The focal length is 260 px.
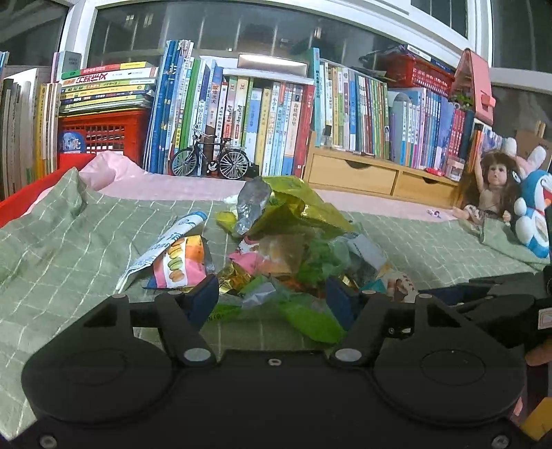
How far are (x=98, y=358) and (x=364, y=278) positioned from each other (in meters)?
0.214

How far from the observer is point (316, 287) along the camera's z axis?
19.4 centimetres

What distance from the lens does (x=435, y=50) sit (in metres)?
0.629

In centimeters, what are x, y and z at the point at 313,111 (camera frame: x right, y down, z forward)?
(8.9, -24.6, 55.5)

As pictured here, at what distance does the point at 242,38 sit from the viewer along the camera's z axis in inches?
26.47

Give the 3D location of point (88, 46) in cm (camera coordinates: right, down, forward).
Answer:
(-59.5, -54.8, 52.0)

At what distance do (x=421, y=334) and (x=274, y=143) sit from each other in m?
0.554

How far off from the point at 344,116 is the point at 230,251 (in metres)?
0.484

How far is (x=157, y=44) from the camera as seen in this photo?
639 millimetres

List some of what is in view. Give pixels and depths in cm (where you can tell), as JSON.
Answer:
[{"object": "macaron packet", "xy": [179, 263], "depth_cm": 19.3}, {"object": "blue plush", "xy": [531, 211]}, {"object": "model bicycle", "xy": [210, 159], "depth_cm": 54.3}, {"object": "gold foil bag", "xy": [304, 204], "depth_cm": 23.1}, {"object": "red crate", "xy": [100, 135], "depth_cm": 43.6}, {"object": "doll", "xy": [490, 187], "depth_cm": 51.5}]

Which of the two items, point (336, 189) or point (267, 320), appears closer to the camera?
point (267, 320)

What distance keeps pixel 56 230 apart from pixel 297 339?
0.932 feet

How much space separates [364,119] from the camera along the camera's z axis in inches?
23.85

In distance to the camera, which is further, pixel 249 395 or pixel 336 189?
pixel 336 189

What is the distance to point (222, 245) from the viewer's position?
28.3 centimetres

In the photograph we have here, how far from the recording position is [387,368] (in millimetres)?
51

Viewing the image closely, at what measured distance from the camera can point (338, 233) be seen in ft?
0.759

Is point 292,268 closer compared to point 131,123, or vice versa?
point 292,268
